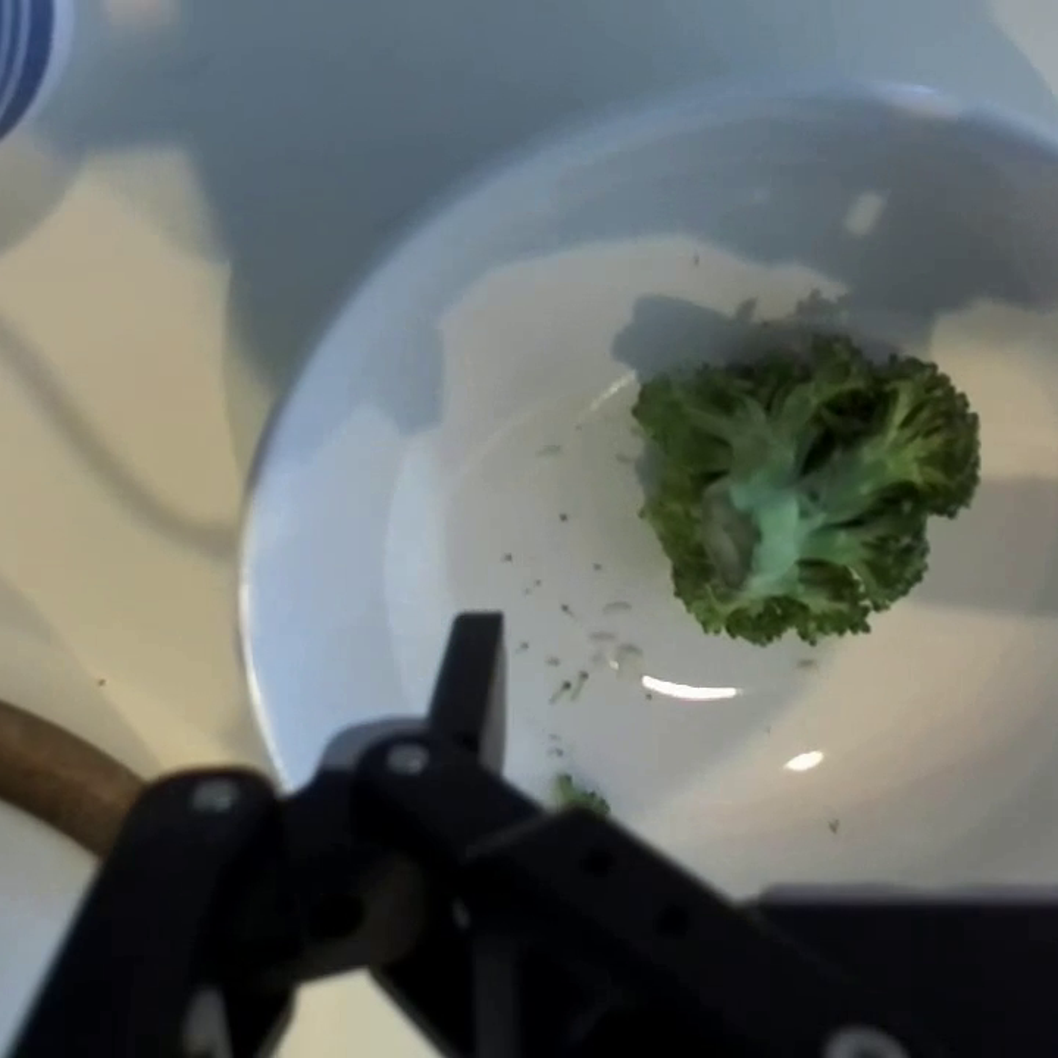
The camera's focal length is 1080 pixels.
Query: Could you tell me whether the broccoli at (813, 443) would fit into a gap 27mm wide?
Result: nope
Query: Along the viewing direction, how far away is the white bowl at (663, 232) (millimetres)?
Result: 198mm
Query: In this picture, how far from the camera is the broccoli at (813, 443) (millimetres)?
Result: 202mm
